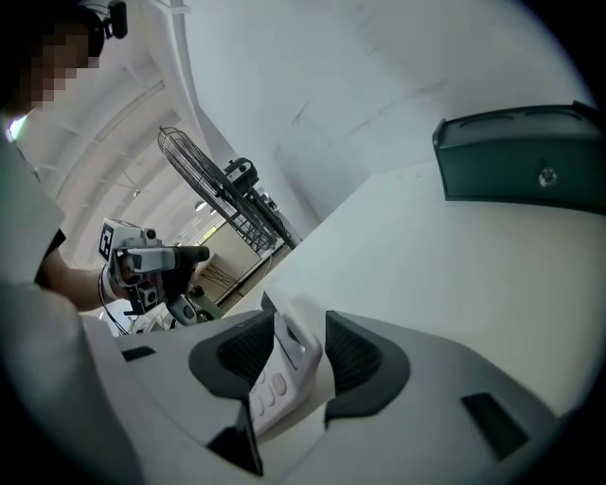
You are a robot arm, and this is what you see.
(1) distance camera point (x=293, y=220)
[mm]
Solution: I'd estimate 1365 mm.
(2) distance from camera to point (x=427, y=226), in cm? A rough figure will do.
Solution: 14 cm.
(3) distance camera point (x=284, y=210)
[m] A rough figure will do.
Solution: I'd estimate 1.37 m.
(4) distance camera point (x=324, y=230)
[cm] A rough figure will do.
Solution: Around 30 cm.
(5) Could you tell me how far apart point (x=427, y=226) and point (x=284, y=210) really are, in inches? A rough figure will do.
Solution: 51 in or so.
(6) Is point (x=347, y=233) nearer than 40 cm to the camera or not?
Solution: Yes
